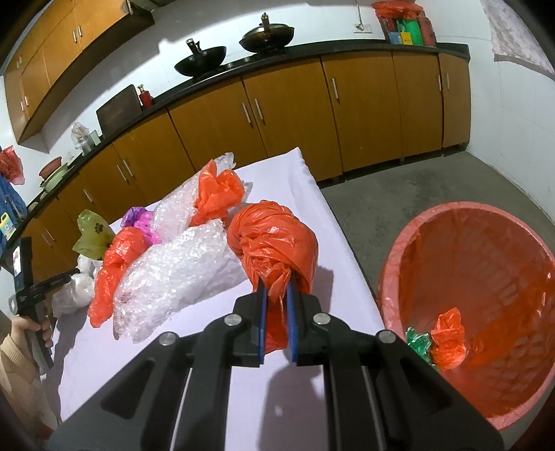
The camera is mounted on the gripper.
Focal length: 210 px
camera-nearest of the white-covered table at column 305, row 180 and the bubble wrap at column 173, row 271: bubble wrap
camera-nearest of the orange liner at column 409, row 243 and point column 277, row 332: point column 277, row 332
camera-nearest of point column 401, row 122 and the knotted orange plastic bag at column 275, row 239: knotted orange plastic bag at column 275, row 239
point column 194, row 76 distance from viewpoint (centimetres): 93.7
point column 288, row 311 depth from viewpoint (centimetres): 8.7
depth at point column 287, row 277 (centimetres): 10.4
